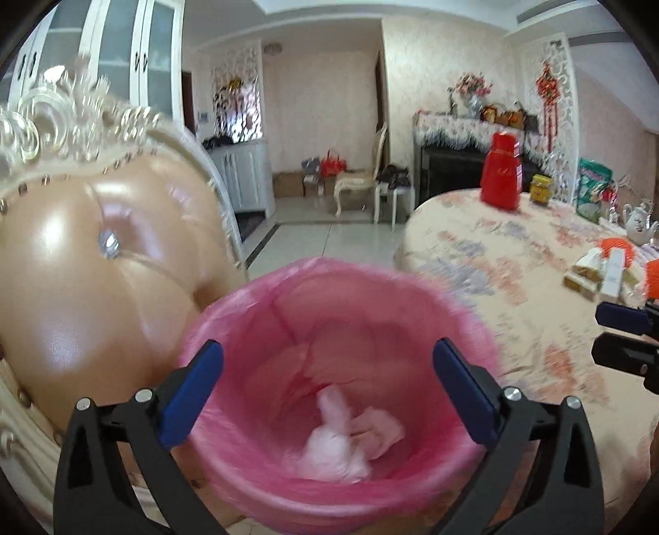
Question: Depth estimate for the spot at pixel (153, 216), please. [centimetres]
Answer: About 19.9 cm

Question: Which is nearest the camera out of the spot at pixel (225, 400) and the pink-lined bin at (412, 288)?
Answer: The spot at pixel (225, 400)

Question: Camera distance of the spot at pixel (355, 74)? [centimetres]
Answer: About 300.1 cm

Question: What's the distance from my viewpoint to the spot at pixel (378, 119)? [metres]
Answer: About 3.327 m

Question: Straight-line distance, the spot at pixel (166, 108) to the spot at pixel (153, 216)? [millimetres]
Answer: About 1543 mm

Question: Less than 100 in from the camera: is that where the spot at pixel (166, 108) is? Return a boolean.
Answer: True

